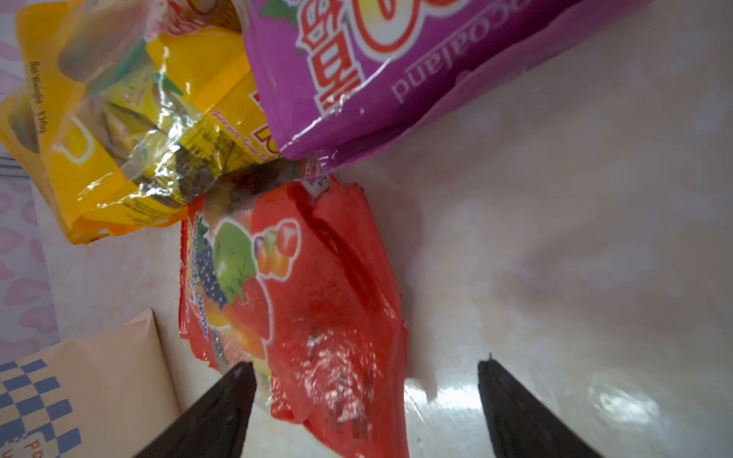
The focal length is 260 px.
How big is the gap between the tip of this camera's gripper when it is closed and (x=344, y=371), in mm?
17

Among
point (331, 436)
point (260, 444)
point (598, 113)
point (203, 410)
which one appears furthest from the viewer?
point (260, 444)

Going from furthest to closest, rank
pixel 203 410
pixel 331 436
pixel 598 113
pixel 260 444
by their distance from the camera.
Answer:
pixel 260 444, pixel 331 436, pixel 598 113, pixel 203 410

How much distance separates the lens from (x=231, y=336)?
0.471 ft

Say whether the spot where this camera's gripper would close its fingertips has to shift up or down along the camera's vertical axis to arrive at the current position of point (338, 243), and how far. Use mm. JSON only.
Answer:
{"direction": "up", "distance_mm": 45}

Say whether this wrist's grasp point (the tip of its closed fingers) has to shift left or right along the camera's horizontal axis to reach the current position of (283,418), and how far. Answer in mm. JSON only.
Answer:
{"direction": "left", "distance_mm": 42}

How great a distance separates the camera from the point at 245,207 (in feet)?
0.417

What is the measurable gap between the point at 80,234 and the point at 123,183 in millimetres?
104

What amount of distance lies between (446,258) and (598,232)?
0.198 feet

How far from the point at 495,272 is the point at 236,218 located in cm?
12.8

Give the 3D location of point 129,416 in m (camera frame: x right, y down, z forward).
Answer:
(-0.210, 0.155, 0.227)

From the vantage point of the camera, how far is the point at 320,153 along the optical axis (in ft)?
0.326

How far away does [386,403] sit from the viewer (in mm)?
112

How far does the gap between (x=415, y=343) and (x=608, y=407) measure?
0.268 feet

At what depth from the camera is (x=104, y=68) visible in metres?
0.121

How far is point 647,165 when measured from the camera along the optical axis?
0.094 meters

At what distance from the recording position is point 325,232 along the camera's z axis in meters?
0.113

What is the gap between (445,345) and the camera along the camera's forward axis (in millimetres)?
135

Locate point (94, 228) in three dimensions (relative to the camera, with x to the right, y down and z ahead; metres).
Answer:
(-0.152, -0.001, 0.144)

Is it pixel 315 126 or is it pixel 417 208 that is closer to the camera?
pixel 315 126

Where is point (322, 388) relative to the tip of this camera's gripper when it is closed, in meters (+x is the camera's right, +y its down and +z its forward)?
(-0.018, 0.016, 0.020)

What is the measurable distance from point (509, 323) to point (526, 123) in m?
0.084

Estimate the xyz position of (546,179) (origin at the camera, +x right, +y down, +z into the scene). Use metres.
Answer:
(0.077, -0.020, 0.108)

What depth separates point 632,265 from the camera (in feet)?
0.320

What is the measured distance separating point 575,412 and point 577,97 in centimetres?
12.4

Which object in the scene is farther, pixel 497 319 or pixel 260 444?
pixel 260 444

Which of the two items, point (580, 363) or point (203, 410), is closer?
point (203, 410)
